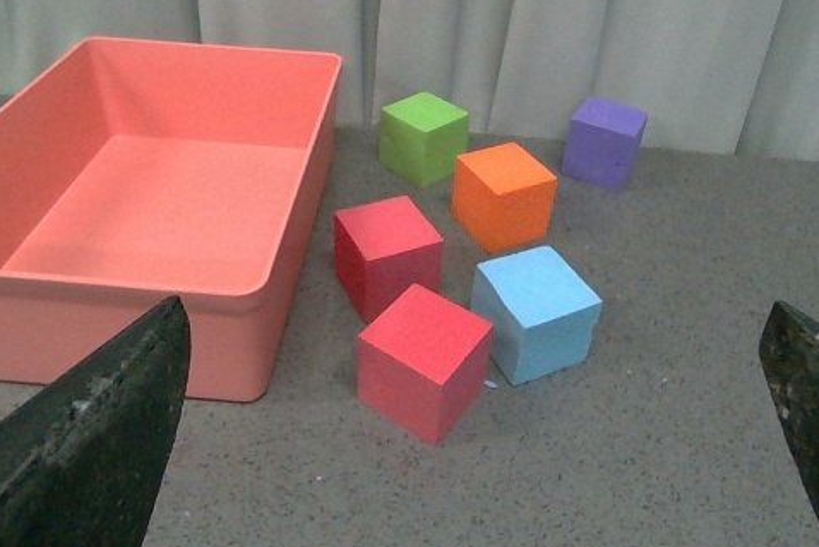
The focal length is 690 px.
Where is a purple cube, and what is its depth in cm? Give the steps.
Pixel: (607, 129)
Endpoints: (590, 183), (614, 102)
Size in pixels = sqrt((614 - 590)**2 + (183 - 102)**2) = 84 px
Actual size ~ 8.2 cm
Depth = focal length * actual size / size in pixels = 690 * 8.2 / 84 = 67.4 cm
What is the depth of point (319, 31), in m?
0.69
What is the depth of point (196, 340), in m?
0.38
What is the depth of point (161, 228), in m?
0.57
